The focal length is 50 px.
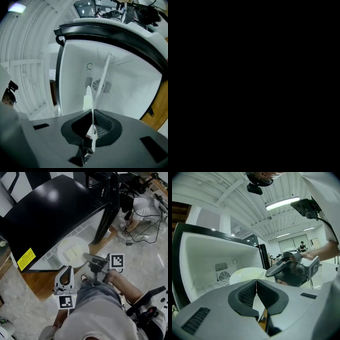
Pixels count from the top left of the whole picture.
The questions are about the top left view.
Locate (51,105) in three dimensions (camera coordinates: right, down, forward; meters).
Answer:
(-1.782, 1.098, 2.340)

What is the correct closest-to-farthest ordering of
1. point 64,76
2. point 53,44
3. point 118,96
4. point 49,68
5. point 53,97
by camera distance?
point 64,76, point 118,96, point 53,44, point 49,68, point 53,97

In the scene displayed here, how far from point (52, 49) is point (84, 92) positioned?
1.798 meters

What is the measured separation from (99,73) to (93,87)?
0.379 feet

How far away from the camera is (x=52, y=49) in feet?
4.311

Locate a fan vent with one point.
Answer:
(98,85)

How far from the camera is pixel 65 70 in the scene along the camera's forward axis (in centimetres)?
24.2

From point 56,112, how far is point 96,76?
12.504 ft

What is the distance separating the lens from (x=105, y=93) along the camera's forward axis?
37.0cm

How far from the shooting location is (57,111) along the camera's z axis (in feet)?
9.923

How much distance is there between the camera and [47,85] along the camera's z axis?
198.5cm

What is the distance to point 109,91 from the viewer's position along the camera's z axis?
0.360 metres

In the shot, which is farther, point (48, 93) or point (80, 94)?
point (48, 93)

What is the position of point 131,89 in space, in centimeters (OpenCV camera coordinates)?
(38.4, 4.4, 29.4)

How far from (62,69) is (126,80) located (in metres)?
0.444

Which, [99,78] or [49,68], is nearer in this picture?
[99,78]

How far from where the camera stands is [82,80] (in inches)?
15.21

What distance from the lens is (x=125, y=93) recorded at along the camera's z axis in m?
0.319
